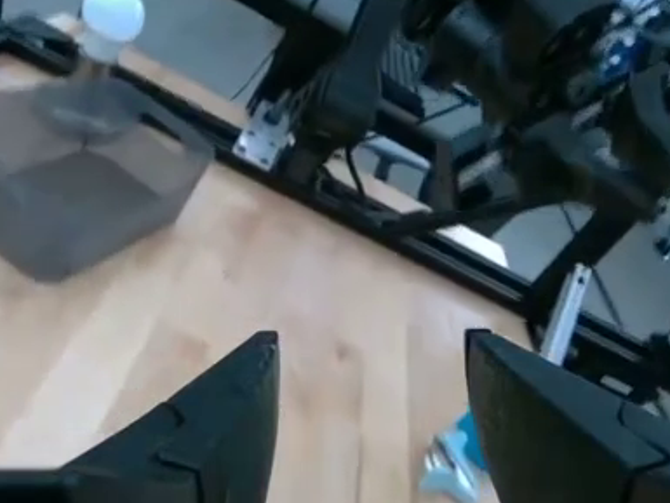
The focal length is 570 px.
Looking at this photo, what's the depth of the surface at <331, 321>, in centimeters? Approximately 55.5 centimeters.
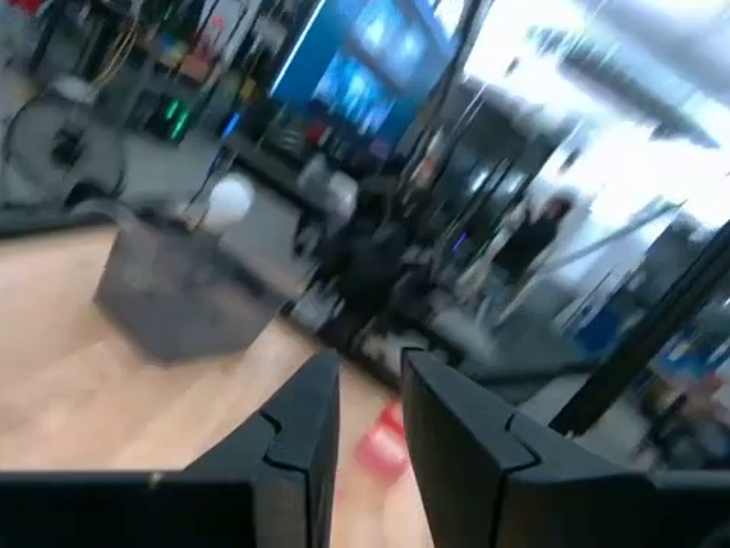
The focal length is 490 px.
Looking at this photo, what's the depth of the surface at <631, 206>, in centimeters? Approximately 405.7 centimeters.
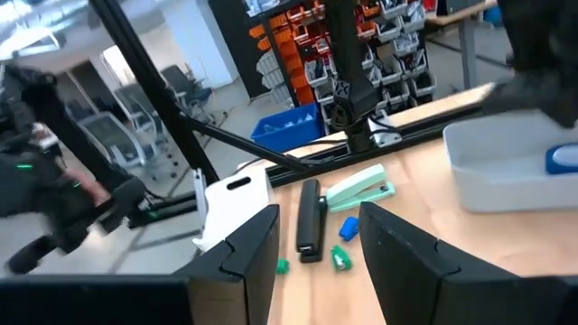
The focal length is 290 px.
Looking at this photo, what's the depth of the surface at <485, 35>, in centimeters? Approximately 351.2 centimeters.
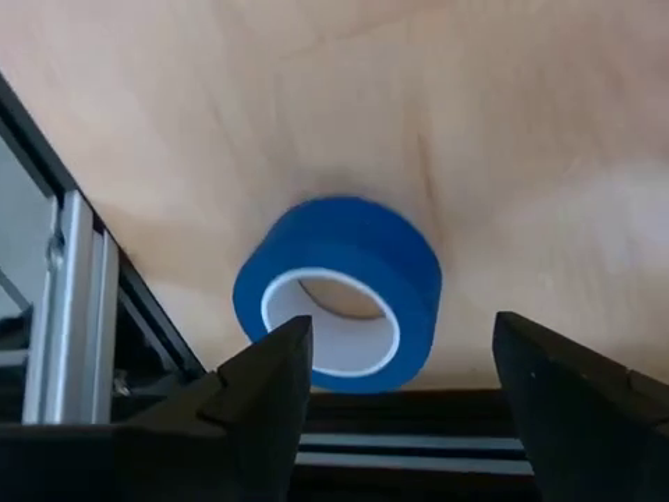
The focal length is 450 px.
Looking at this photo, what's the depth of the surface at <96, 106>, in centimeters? Approximately 14.6 centimeters.
